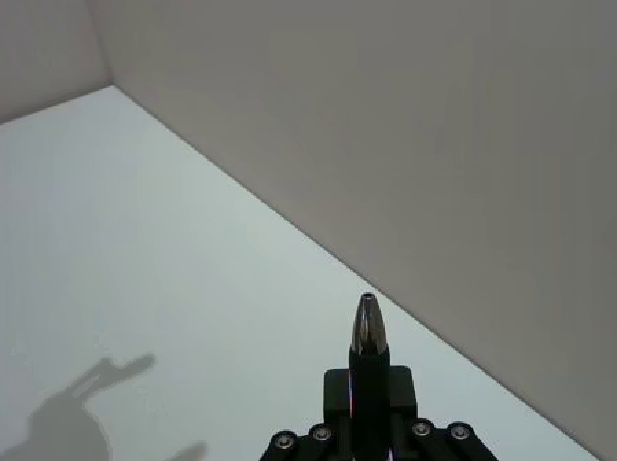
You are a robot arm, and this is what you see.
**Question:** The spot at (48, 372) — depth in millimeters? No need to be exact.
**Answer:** 512mm

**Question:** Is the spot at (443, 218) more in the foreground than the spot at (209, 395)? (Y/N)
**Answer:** Y

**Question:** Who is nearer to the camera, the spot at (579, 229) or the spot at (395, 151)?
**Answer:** the spot at (579, 229)

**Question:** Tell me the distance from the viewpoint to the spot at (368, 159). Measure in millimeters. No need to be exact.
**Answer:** 456mm

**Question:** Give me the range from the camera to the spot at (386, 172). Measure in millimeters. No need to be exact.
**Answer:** 445mm

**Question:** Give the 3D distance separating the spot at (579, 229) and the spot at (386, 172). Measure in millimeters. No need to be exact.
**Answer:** 169mm

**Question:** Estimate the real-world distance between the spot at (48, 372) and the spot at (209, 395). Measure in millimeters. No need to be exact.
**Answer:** 153mm

